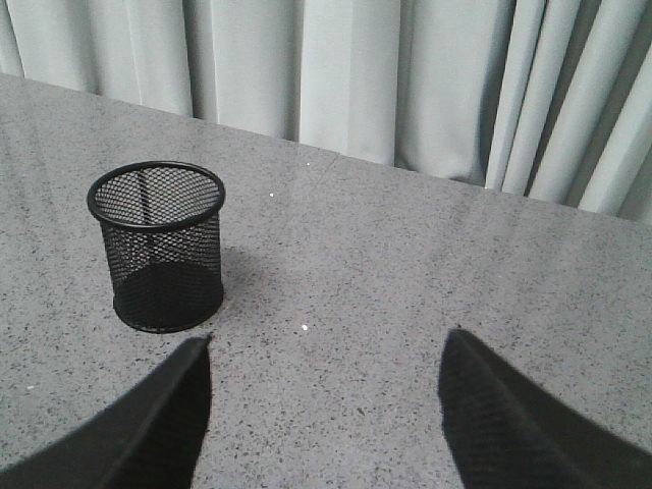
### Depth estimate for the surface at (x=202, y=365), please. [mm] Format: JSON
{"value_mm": 100}

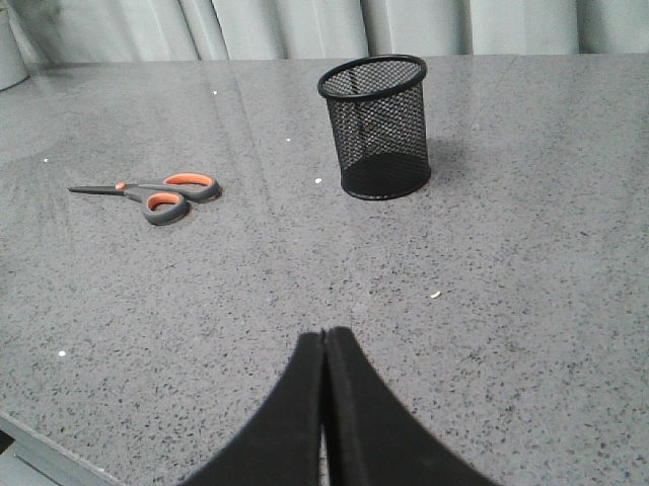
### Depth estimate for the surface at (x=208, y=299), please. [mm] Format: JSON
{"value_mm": 367}

